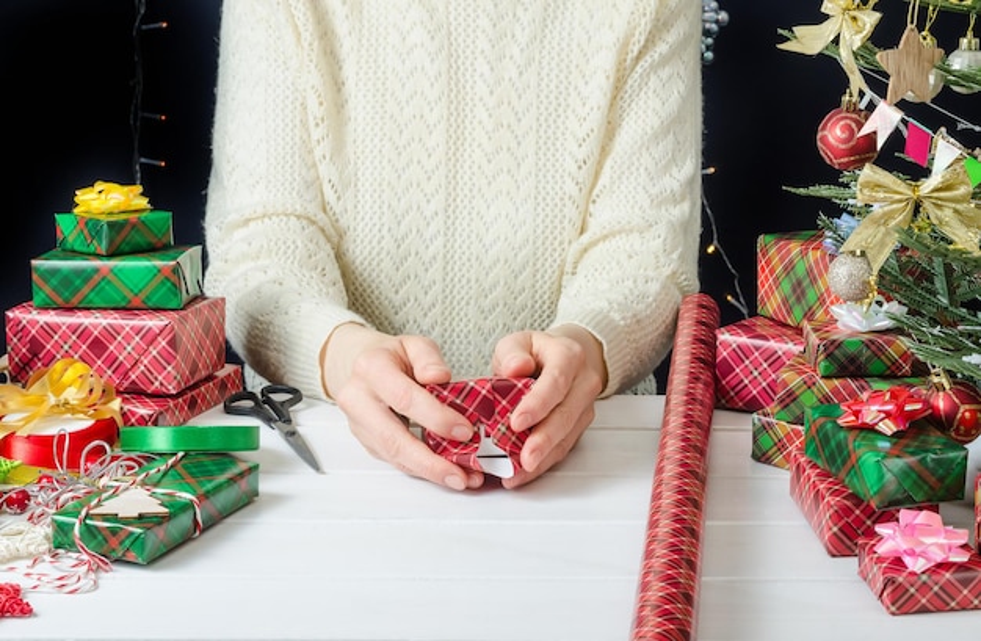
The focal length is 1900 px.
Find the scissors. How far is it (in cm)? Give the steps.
Pixel: (273, 414)
Opposite edges: (245, 391), (322, 470)
Apparent size = √((322 − 245)² + (470 − 391)²) = 110 px
True size ≈ 10.8 cm
Distance from the camera = focal length × true size / apparent size = 1900 × 10.8 / 110 = 186.5 cm
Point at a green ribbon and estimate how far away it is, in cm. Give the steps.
Pixel: (188, 438)
Opposite edges: (119, 439), (257, 438)
Apparent size = √((257 − 119)² + (439 − 438)²) = 138 px
True size ≈ 11.9 cm
Distance from the camera = focal length × true size / apparent size = 1900 × 11.9 / 138 = 163.8 cm
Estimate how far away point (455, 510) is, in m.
1.60
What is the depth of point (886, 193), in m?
1.45
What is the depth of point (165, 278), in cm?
179.1
